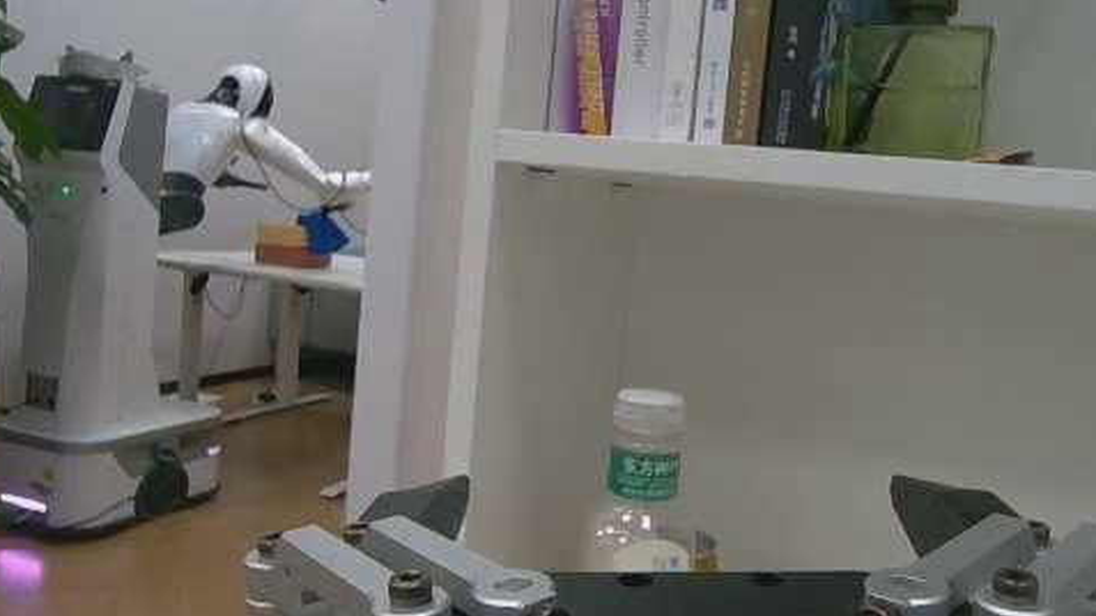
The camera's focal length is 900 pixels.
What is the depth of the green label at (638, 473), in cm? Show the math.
Real size ~ 3.8 cm
Edge pixels: (610, 471), (679, 477)
Size in pixels = sqrt((679 - 610)**2 + (477 - 471)**2) = 69 px
Distance = focal length * real size / size in pixels = 900 * 3.8 / 69 = 49.6 cm
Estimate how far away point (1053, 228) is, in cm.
61.4
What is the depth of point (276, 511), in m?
2.812
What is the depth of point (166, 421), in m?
2.663
